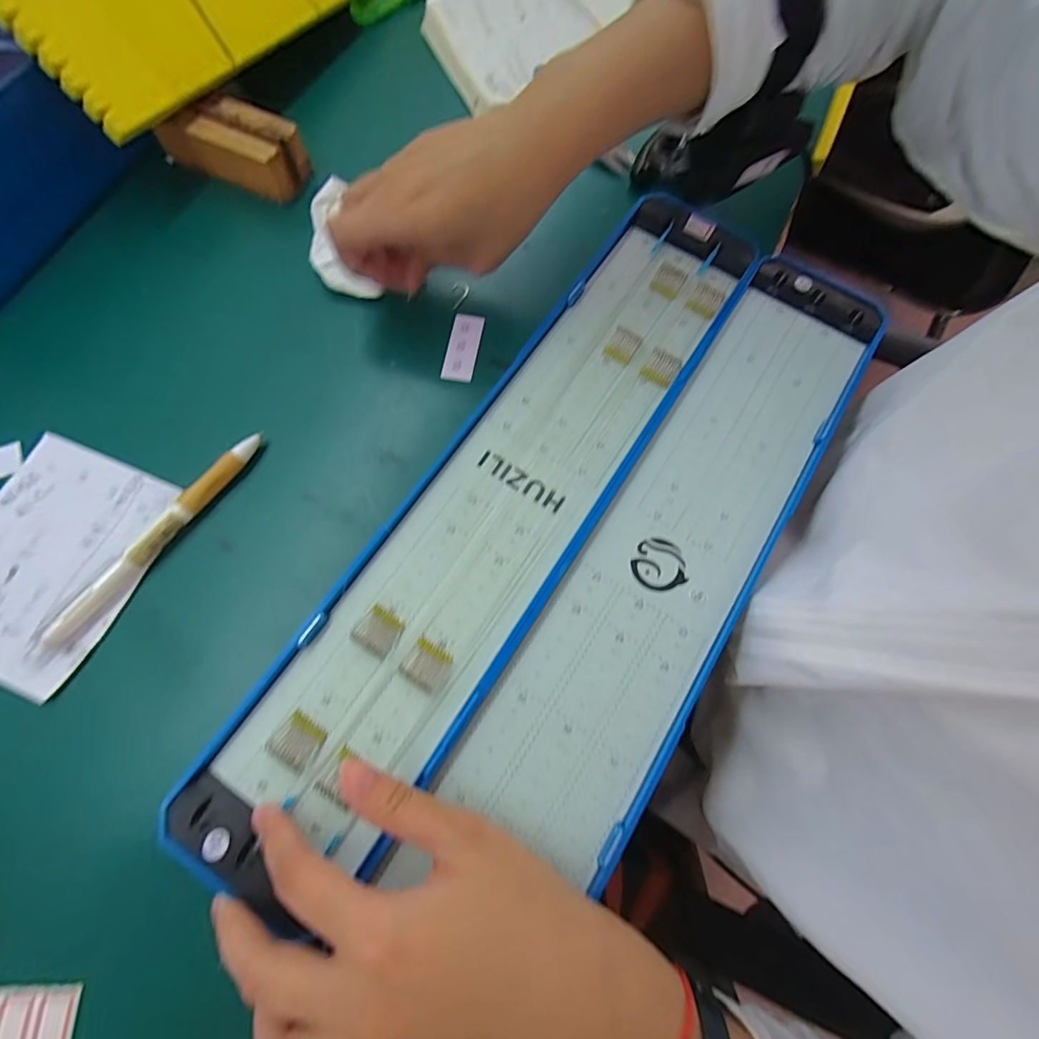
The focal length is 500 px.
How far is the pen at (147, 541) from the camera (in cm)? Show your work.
Opposite edges: (262, 434), (43, 653)
True size across the view ≈ 15.9 cm
Size in pixels = √((262 - 43)² + (653 - 434)²) = 310 px
Distance = focal length × true size / size in pixels = 500 × 15.9 / 310 = 25.6 cm
